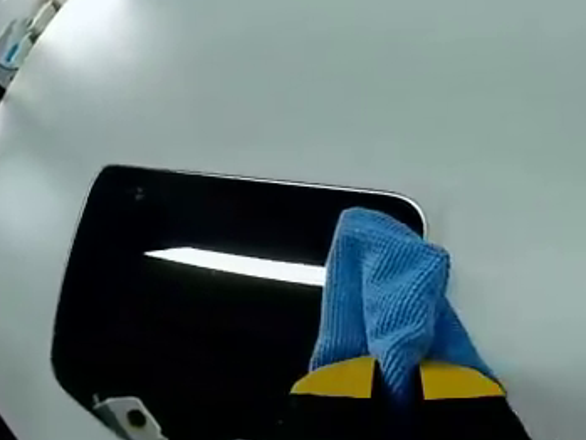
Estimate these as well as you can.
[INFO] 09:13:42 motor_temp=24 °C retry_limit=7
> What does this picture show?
A gripper with yellow and black parts holds a ribbed blue cloth against a glossy black panel with rounded corners on a pale surface.
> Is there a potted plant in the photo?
No, there is no potted plant in view.
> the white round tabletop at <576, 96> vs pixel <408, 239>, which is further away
the white round tabletop at <576, 96>
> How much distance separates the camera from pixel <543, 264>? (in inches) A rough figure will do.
5 in
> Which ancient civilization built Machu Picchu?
Machu Picchu was built by the Inca civilization.
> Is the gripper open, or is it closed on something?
Closed on something
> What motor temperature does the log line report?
24 °C
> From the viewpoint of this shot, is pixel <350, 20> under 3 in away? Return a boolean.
false
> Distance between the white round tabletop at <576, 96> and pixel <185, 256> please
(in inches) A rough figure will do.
9 in
